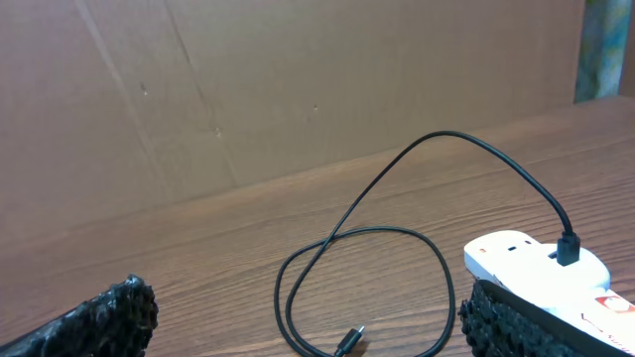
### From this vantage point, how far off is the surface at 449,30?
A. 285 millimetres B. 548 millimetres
B

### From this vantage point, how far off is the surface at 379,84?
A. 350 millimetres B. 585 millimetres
B

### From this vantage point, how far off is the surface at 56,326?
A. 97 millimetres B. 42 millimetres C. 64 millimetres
C

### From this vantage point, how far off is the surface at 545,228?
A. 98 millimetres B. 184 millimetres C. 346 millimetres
C

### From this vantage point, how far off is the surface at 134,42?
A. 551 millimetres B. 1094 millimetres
A

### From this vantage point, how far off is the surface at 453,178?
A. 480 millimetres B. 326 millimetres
A

